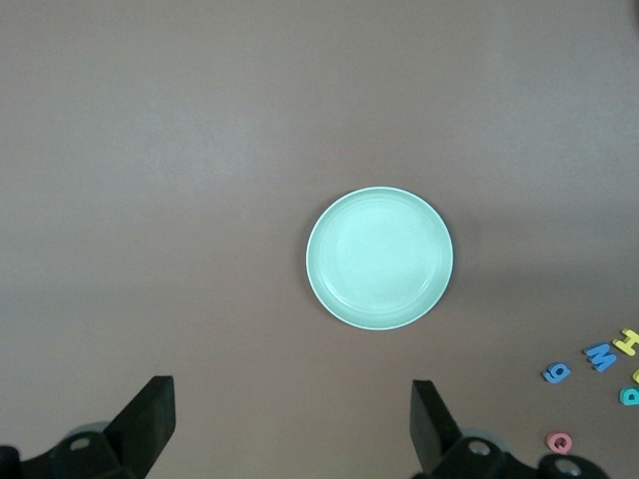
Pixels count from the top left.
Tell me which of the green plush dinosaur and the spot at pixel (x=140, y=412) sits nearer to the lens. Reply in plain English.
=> I can't find the green plush dinosaur in this picture.
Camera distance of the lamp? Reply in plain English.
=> The camera can't see the lamp from here.
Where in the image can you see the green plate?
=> (x=378, y=258)
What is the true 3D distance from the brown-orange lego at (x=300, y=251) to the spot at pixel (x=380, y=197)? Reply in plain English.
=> The camera can't see the brown-orange lego from here.
